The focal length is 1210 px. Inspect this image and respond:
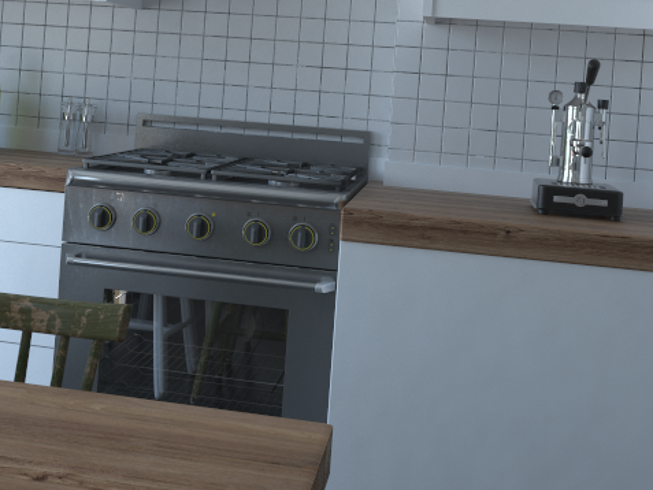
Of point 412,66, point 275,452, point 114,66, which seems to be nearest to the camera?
point 275,452

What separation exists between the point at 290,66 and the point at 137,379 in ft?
3.47

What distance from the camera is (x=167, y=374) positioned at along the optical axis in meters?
3.00

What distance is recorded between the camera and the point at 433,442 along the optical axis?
109 inches

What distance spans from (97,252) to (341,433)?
2.41 feet

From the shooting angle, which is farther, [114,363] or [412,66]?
[412,66]

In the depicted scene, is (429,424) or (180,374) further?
(180,374)

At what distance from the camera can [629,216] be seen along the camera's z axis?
3053 mm

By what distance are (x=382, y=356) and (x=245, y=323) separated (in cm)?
39

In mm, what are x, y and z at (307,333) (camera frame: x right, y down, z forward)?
(-49, 206, 2941)

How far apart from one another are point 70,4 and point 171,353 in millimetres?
1214

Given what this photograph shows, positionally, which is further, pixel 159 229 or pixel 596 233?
pixel 159 229

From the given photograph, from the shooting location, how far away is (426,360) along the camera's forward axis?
8.97 feet

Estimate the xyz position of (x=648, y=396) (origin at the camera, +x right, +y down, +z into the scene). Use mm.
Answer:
(663, 305, 2694)

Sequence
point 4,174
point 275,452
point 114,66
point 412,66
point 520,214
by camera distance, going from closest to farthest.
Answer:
point 275,452 < point 520,214 < point 4,174 < point 412,66 < point 114,66

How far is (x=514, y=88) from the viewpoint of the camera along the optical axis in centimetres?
332

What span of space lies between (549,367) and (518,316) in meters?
0.12

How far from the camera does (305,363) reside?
295 cm

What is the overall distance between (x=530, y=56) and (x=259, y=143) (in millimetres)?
810

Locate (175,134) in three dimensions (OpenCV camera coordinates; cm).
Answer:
(-45, -32, 356)

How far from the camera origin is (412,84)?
3349 mm

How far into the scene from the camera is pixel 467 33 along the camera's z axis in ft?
10.9

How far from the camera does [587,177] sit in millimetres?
3047
